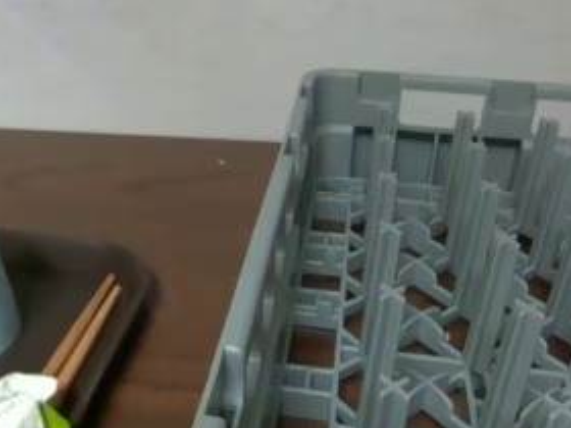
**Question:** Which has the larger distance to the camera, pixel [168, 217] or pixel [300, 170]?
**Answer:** Pixel [168, 217] is the more distant one.

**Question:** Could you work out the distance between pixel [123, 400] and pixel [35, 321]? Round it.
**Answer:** I get 8 cm.

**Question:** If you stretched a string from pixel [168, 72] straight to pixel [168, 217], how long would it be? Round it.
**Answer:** Around 16 cm, point to point.

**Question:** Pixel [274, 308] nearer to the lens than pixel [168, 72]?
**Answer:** Yes.

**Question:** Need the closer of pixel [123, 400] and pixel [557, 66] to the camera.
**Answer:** Pixel [123, 400], I think.

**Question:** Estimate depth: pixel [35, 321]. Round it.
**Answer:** The camera is 37 cm from pixel [35, 321].

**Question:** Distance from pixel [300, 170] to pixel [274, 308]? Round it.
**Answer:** I get 12 cm.

